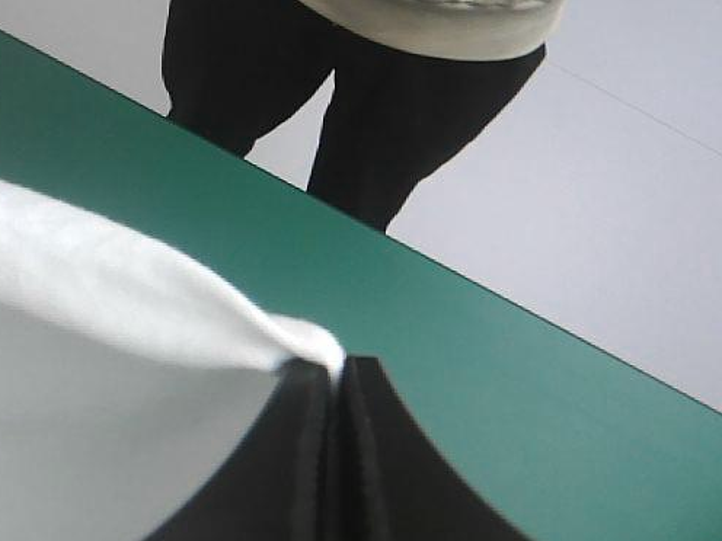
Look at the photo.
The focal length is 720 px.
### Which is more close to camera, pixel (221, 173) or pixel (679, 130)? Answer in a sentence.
Pixel (221, 173) is nearer.

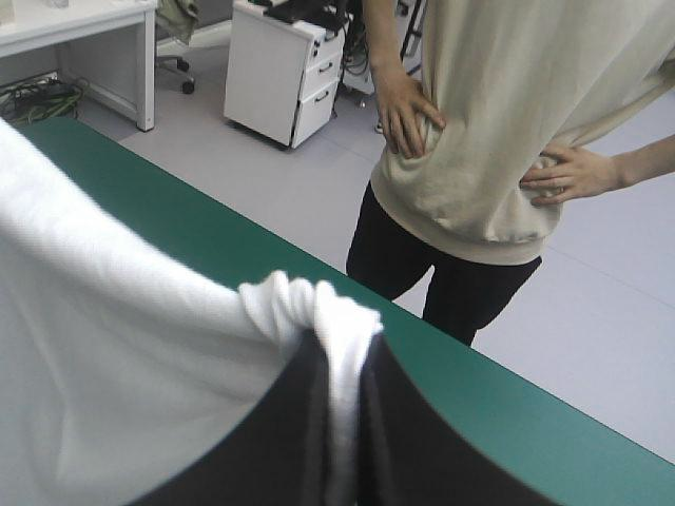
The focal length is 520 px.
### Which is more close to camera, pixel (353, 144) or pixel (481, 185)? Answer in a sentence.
Pixel (481, 185) is nearer.

